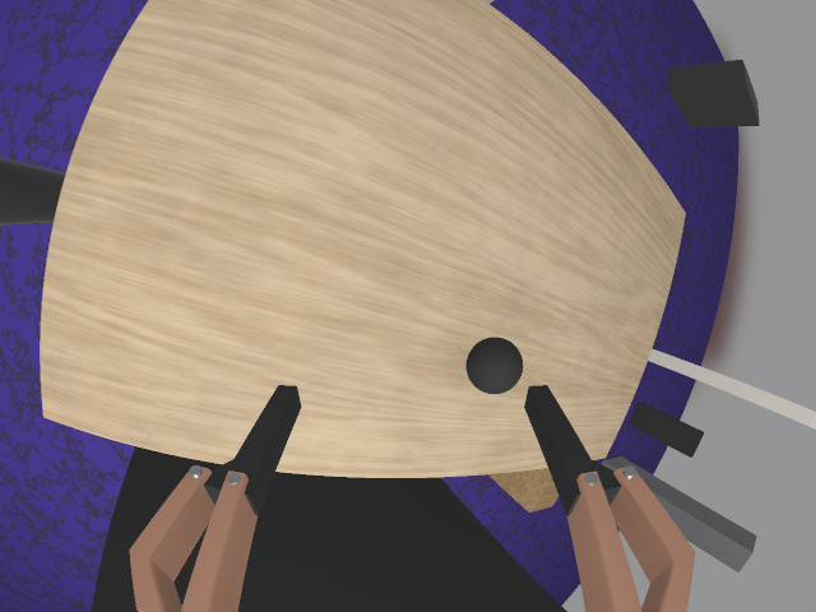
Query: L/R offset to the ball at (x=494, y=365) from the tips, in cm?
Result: 7 cm right
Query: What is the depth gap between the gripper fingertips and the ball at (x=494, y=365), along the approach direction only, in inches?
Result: 6 in
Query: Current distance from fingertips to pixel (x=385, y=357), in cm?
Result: 17 cm
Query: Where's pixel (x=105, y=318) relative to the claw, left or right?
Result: left
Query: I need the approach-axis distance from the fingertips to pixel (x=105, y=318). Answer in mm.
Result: 59 mm
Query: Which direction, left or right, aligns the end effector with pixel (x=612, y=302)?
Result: right
